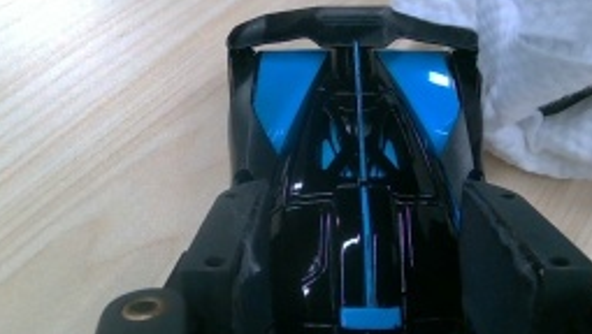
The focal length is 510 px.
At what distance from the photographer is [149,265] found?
137mm

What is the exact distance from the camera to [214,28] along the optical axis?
0.615ft

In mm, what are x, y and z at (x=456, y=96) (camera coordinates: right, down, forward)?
(38, -17, 118)

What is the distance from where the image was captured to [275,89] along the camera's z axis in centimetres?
12.2

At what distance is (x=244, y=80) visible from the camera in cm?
12.3

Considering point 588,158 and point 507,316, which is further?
point 588,158

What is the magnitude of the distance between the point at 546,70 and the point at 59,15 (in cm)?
16.8

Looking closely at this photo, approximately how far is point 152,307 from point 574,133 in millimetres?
124

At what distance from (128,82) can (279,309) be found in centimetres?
11.3

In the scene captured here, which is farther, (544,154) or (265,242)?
(544,154)

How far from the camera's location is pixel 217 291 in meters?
0.069

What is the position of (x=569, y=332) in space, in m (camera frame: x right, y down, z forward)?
(0.036, 0.022, 0.064)

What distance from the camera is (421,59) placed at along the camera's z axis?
0.128 meters

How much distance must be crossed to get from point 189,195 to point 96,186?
28 mm

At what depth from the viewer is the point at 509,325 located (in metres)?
0.071

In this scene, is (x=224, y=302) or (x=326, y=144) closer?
(x=224, y=302)

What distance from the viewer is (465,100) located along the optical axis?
11.9cm
